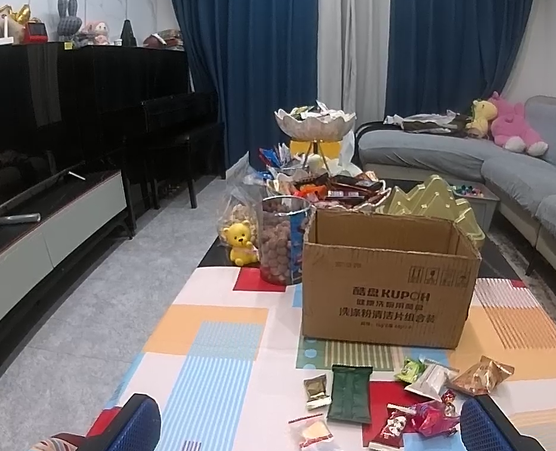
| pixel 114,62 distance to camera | 179.2 cm. |
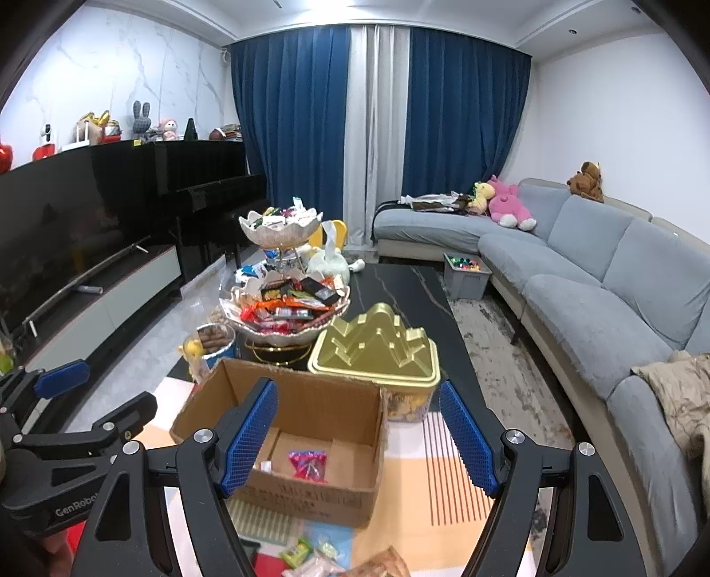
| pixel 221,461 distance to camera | 6.3 cm. |
